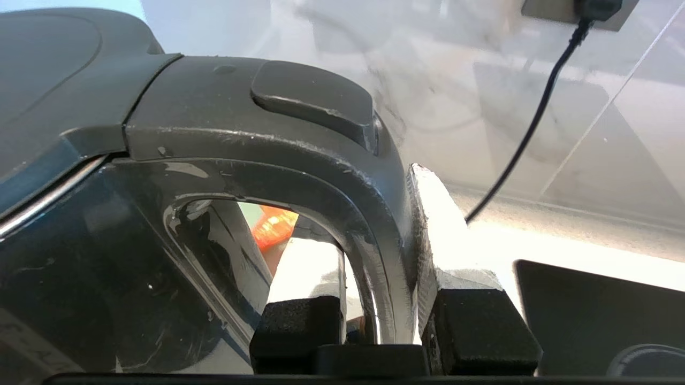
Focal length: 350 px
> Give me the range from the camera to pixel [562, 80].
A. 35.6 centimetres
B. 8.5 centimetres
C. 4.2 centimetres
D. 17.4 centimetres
A. 35.6 centimetres
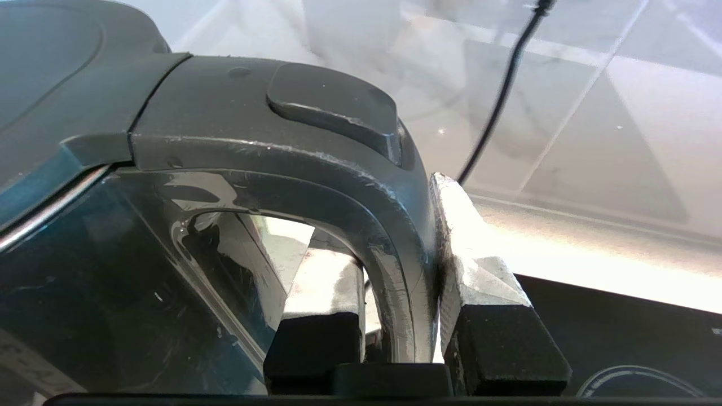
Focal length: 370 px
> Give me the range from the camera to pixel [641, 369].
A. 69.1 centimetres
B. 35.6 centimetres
B. 35.6 centimetres
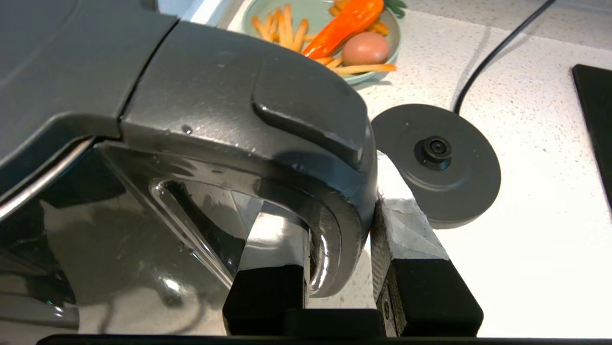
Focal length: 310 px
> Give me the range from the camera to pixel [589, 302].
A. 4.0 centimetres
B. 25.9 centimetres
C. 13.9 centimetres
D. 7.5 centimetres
B. 25.9 centimetres
